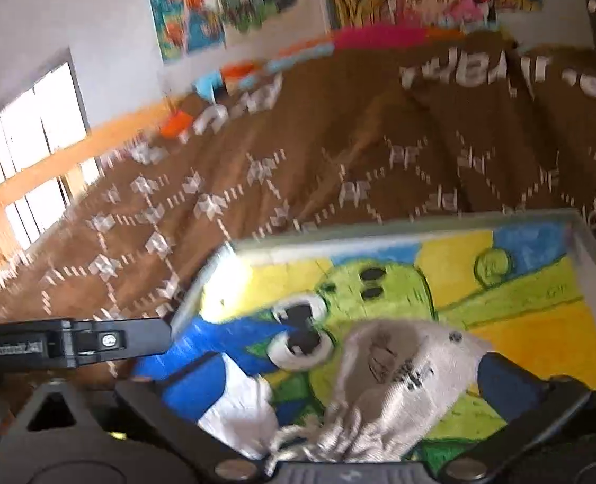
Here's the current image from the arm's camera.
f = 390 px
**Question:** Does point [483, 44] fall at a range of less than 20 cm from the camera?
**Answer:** no

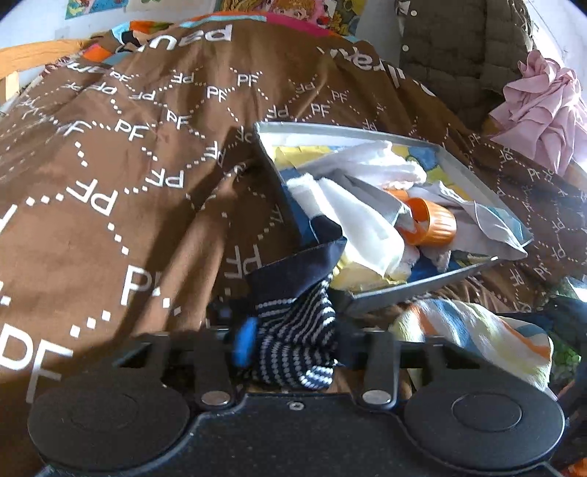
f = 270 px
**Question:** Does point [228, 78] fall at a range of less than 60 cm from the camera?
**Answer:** yes

